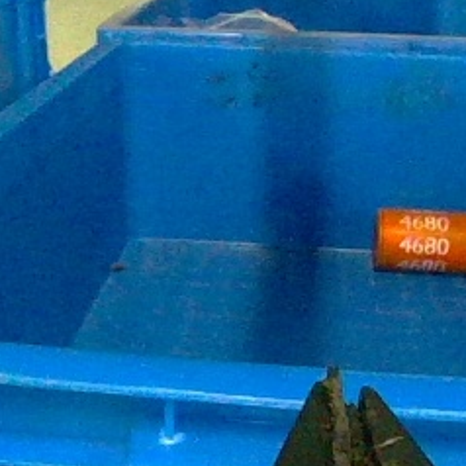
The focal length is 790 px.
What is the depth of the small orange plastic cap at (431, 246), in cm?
56.2
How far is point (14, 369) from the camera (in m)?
0.175
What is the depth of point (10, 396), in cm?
18.2
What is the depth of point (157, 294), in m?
0.548
